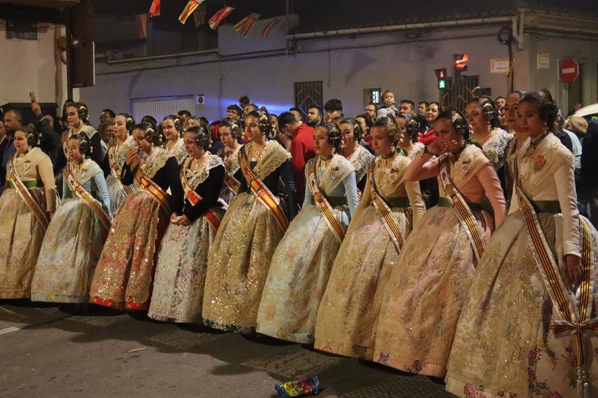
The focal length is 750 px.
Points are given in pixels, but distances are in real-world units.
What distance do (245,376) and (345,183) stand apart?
1.73m

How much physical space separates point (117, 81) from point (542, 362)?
26.8 meters

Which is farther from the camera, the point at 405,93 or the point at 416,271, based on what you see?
the point at 405,93

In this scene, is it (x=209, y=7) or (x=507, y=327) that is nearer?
(x=507, y=327)

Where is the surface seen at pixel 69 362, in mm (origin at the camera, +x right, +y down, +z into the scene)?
(-1828, 1299, 5906)

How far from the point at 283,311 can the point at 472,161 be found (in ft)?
6.27

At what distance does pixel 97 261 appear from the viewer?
743cm

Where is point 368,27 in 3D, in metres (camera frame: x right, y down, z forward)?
(2.04, -5.03, 22.01)

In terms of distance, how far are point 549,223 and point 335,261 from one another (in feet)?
5.78

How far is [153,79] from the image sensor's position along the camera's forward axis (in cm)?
2790

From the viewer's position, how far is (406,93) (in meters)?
22.0

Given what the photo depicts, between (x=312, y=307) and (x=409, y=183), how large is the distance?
1244mm

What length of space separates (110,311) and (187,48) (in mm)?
22702

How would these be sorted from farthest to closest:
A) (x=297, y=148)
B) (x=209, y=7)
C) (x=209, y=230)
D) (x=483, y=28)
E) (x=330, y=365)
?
(x=209, y=7) > (x=483, y=28) > (x=297, y=148) > (x=209, y=230) > (x=330, y=365)

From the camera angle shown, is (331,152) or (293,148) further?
(293,148)

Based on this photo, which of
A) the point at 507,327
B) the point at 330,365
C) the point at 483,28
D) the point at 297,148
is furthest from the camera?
the point at 483,28

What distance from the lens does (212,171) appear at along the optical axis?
22.2ft

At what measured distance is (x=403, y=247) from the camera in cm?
525

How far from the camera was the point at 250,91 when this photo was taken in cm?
2537

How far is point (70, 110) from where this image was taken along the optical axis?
8.72 metres

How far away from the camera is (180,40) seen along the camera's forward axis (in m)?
28.9

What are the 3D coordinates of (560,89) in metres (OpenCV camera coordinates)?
(7.26, -3.06, 21.17)

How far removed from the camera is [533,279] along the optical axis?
4333mm
